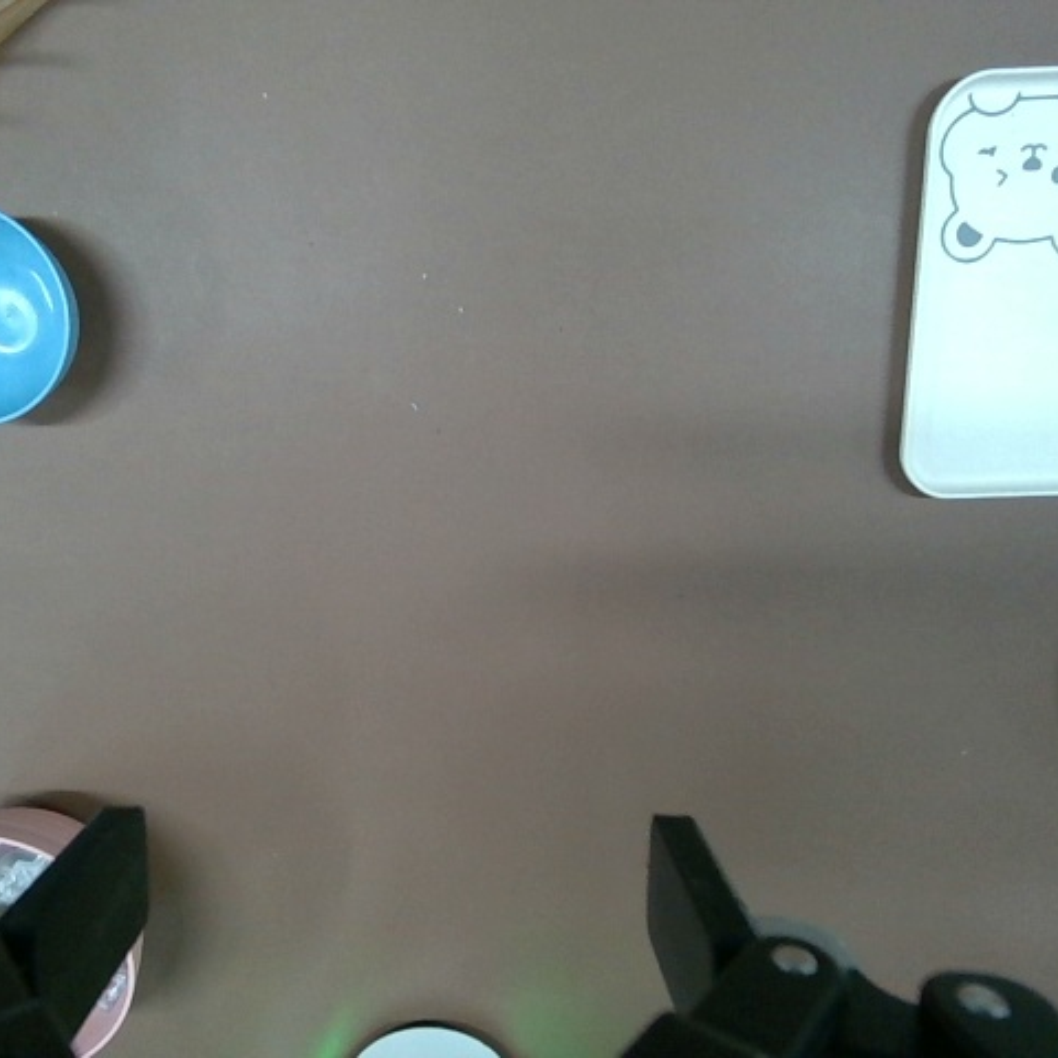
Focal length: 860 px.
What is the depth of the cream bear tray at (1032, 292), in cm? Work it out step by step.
Actual size ≈ 26.8 cm
Edge pixels: (1027, 71), (1027, 494)
Size in the image = 494 - 71 = 423 px
Depth = focal length · actual size / size in the image = 860 · 26.8 / 423 = 54.5 cm
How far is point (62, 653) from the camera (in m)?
0.626
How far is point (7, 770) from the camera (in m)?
0.648
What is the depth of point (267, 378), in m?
0.577
